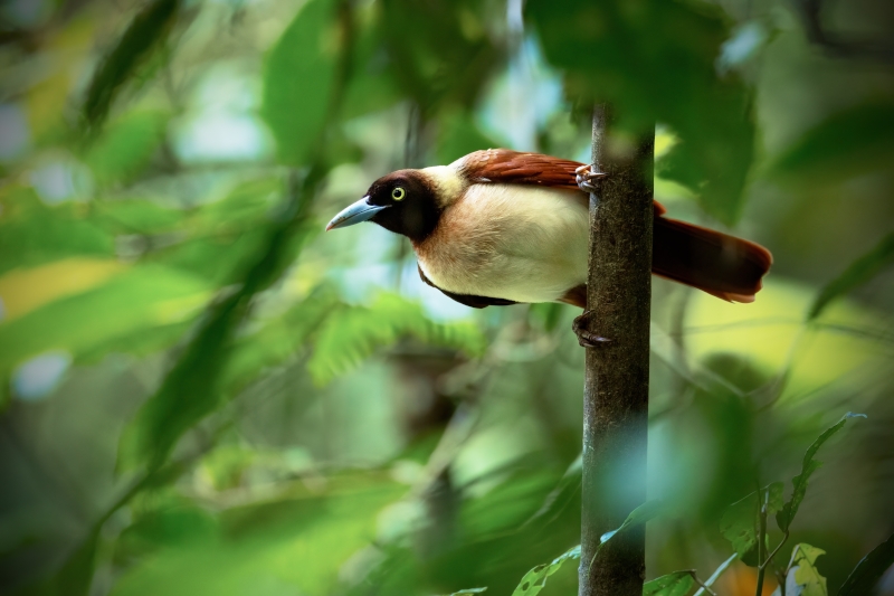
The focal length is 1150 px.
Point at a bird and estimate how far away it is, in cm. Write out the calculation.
Pixel: (534, 233)
Opposite edges: (343, 209), (766, 270)
Size in pixels = sqrt((766 - 343)^2 + (270 - 209)^2) = 427 px
True size ≈ 29.0 cm
Depth = focal length * true size / size in pixels = 1150 * 29.0 / 427 = 78.1 cm
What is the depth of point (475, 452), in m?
0.986
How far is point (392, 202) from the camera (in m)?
0.785
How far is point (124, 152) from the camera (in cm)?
84.1
